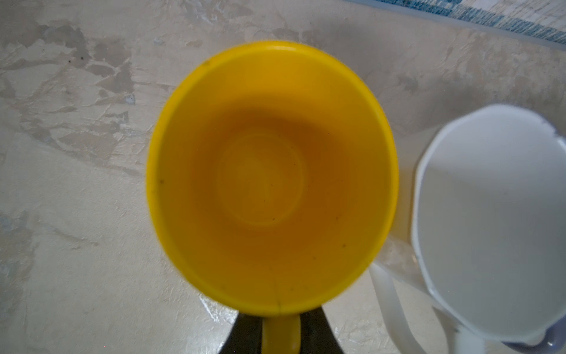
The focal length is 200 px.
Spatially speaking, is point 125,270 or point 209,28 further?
point 209,28

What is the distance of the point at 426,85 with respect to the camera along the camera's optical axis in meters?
0.203

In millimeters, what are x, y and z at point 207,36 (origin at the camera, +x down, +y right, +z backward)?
(-117, -66, -180)

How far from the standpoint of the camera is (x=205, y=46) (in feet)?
0.588

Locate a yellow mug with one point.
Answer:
(273, 171)

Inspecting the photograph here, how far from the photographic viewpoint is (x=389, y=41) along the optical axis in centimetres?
20.2

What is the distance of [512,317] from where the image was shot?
0.261 ft

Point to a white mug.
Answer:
(490,220)

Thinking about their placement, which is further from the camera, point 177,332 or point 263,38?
point 263,38

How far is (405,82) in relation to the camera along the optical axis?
20.1 centimetres

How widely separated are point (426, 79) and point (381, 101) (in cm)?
5.6

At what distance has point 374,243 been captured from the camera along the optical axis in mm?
64

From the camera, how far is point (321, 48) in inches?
7.58

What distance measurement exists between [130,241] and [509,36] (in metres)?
0.430

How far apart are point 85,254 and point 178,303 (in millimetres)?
81

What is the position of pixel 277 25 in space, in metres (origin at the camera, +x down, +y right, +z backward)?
(-0.132, -0.002, -0.189)

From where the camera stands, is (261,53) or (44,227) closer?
(261,53)

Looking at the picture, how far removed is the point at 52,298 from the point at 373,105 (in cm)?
25.0

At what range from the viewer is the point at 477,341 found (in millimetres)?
83
